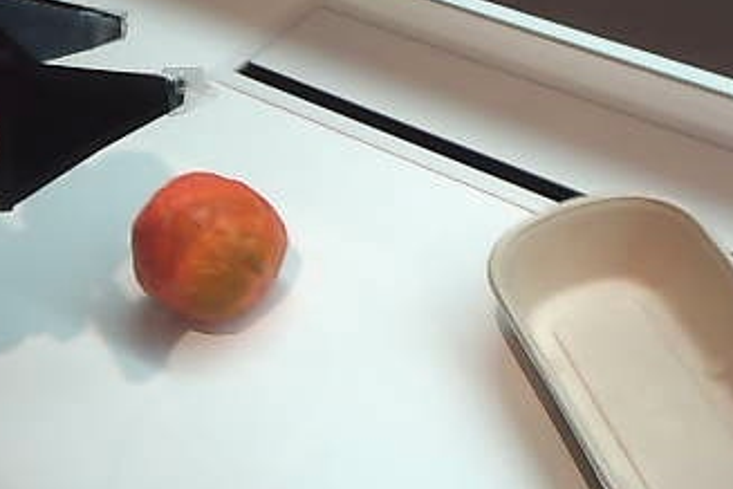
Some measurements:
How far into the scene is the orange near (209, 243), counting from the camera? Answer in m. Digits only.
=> 0.49
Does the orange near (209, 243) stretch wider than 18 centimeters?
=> no
